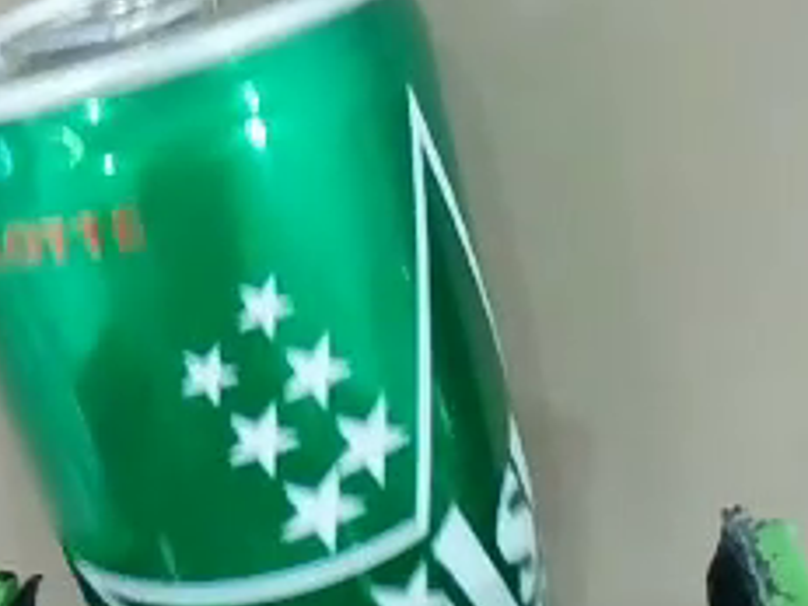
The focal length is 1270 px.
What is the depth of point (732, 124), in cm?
15.8
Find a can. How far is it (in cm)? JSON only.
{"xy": [278, 495], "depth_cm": 11.3}
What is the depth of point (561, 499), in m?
0.180
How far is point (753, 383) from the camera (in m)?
0.173
